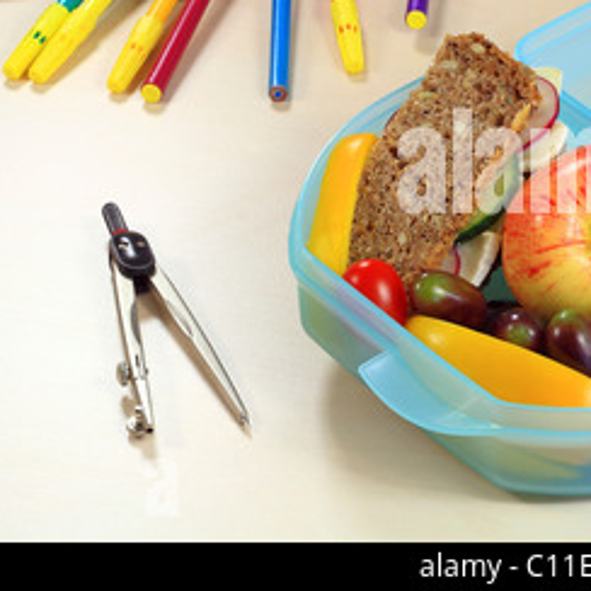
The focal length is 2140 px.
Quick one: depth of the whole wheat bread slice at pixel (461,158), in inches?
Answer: 31.5 in.
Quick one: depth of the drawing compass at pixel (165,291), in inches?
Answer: 31.8 in.
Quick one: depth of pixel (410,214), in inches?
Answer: 31.1 in.
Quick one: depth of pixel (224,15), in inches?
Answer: 37.6 in.
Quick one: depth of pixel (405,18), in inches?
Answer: 37.2 in.
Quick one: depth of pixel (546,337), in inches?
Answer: 29.6 in.
